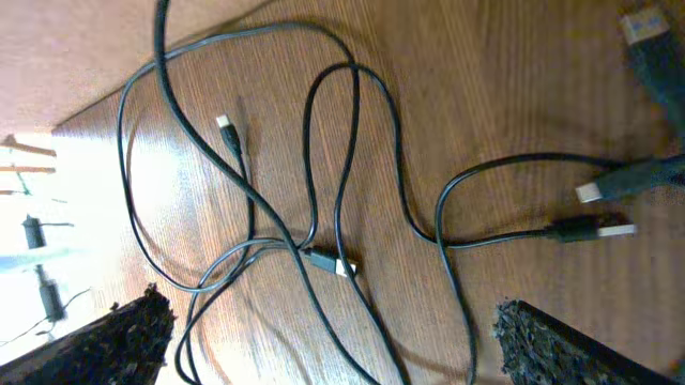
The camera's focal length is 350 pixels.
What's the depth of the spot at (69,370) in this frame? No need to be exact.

About 60 mm.

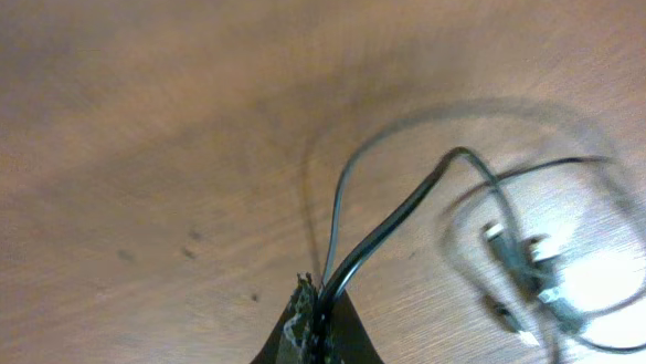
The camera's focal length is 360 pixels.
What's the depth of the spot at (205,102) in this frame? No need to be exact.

About 200 mm.

